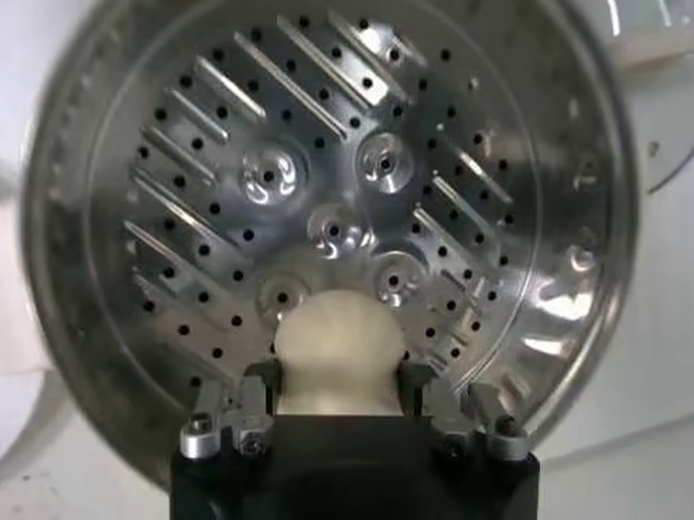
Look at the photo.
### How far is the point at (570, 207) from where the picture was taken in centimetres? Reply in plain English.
The depth is 28.7 cm.

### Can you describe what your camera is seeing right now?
I'm looking down into a metal pot or basket with a perforated, ridged bottom, with a smooth, pale, rounded object at my gripper.

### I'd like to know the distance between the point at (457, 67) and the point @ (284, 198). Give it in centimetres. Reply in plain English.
Just about 13.2 cm.

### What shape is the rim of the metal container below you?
The rim is round.

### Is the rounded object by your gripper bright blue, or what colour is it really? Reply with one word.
Cream

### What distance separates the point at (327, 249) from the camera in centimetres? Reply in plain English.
That's 27.7 cm.

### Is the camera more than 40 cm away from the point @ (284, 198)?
no

